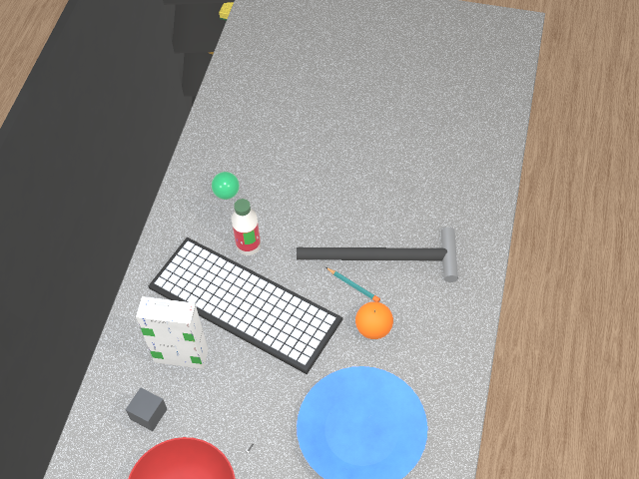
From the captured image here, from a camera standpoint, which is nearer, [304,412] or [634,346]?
[304,412]

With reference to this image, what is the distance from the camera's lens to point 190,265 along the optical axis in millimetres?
1815

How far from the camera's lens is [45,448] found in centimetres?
223.7

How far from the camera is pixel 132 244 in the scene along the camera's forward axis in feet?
8.447

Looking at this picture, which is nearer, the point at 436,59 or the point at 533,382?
the point at 436,59

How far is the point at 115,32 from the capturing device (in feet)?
7.181

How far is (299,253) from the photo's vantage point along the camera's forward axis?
5.948ft

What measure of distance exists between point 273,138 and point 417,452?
0.754 metres

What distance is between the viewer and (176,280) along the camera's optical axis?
179.4cm

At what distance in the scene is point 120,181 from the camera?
7.863 ft

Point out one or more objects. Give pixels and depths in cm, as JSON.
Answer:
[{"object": "ball", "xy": [225, 185], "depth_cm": 187.0}, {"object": "cube", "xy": [146, 409], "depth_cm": 162.2}]

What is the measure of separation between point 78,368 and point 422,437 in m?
1.078

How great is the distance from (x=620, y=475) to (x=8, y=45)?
2.475 metres

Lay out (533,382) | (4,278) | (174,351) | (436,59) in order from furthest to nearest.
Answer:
(533,382) → (436,59) → (4,278) → (174,351)

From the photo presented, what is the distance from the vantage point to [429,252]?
180.5 cm

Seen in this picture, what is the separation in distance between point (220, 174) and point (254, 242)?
0.173 m

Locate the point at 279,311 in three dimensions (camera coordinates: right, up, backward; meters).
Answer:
(-0.076, -0.136, -1.753)

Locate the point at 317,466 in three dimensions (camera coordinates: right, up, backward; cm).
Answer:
(-0.4, -38.7, -159.0)
